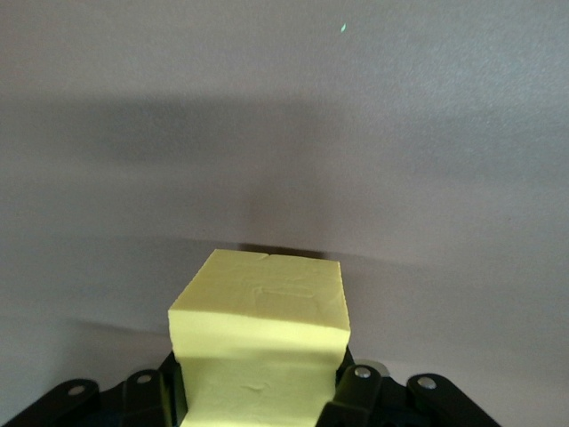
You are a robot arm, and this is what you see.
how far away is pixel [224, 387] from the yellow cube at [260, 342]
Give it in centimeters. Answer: Approx. 2cm.
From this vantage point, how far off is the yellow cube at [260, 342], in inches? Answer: Approx. 4in.
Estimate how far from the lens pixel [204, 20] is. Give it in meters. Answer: Approx. 0.16m.
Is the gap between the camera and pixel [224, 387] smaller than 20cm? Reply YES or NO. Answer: YES.
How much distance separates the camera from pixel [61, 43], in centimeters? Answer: Approx. 17cm.
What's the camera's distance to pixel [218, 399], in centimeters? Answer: Approx. 12cm.
